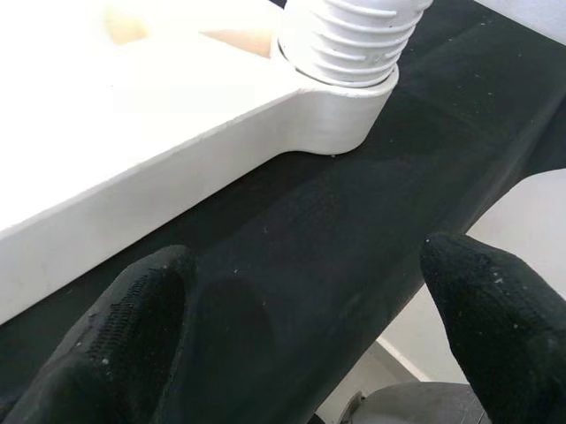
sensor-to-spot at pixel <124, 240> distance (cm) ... 12.7
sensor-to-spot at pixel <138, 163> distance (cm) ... 11.0
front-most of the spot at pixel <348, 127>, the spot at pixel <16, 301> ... spot at pixel <16, 301>
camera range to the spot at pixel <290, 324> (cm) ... 12.7
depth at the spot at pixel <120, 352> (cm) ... 6.4
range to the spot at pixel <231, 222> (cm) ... 14.5
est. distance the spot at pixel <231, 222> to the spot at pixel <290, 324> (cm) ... 4.5
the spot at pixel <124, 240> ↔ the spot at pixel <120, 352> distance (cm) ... 7.1
